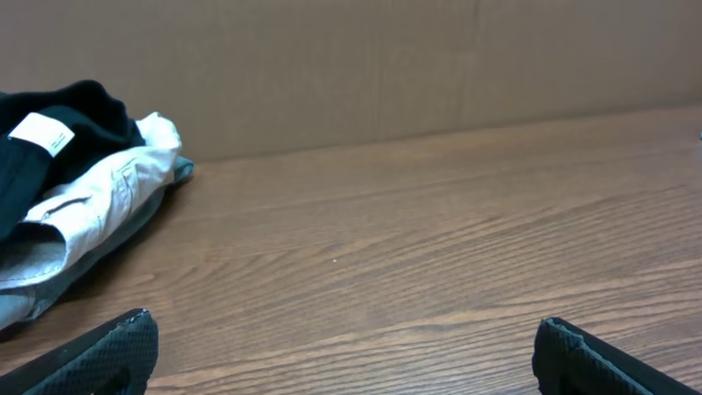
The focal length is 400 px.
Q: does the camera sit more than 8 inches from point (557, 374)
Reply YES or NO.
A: NO.
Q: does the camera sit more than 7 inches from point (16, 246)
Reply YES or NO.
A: YES.
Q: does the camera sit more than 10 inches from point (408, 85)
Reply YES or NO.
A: YES.
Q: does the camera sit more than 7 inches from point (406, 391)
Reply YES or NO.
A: YES.
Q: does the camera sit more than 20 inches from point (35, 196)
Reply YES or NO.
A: NO.
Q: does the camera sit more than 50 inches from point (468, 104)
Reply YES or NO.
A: NO.
